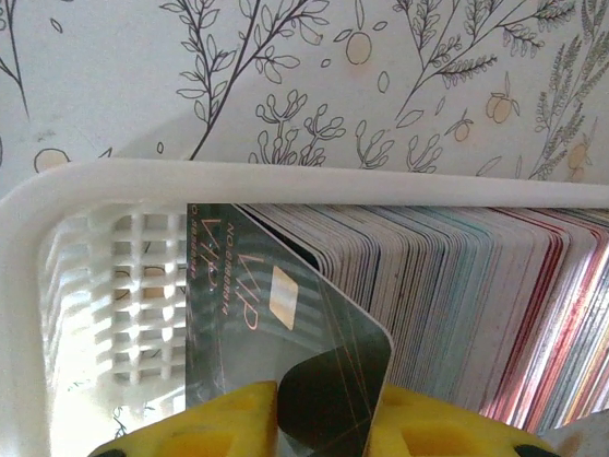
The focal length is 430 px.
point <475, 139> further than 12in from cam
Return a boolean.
false

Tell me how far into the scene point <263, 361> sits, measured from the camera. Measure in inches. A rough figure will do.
4

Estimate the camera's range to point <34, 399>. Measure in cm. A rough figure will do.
9

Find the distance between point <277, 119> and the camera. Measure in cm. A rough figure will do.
13

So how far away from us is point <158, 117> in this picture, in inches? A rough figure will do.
4

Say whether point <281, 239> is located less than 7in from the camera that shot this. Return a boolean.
true

